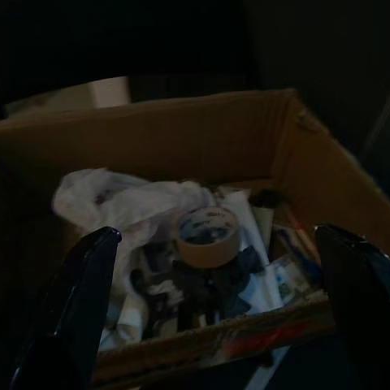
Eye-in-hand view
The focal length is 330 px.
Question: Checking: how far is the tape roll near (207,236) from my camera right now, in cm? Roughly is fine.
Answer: Approximately 41 cm.

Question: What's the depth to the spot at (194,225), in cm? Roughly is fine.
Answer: 41 cm or so.

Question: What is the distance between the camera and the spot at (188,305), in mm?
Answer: Roughly 374 mm from the viewpoint.

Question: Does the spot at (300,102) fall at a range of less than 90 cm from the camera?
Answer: yes

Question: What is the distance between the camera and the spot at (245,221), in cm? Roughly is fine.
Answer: Close to 44 cm.

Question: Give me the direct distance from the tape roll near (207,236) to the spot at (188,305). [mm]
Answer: ~85 mm

